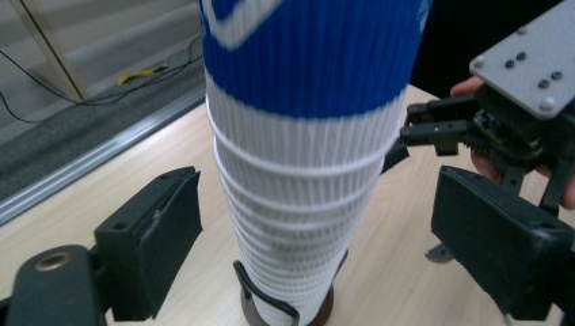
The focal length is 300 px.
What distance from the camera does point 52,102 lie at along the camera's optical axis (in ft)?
4.73

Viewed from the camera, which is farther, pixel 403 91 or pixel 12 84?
pixel 12 84

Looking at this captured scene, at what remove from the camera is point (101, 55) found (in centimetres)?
158.9

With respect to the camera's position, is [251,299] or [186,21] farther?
[186,21]

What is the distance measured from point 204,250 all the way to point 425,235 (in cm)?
29.9

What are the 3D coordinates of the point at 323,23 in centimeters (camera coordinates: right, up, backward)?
(0.8, 3.2, -6.8)

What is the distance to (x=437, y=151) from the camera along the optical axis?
0.829 feet

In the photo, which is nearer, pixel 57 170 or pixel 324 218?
pixel 324 218

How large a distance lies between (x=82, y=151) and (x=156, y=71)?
665 mm

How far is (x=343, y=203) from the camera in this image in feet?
0.39

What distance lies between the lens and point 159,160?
46.4 centimetres

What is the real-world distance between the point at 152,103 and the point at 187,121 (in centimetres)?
118.5

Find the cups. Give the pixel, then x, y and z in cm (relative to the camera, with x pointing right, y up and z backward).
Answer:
(299,189), at (0.4, -0.9, -10.7)

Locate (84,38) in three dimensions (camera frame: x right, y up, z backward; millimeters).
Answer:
(-978, 599, -1405)

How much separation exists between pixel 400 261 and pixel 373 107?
0.35 m

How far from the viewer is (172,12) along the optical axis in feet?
5.90

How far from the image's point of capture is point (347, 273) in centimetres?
36.7

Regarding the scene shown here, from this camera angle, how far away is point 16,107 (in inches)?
52.99
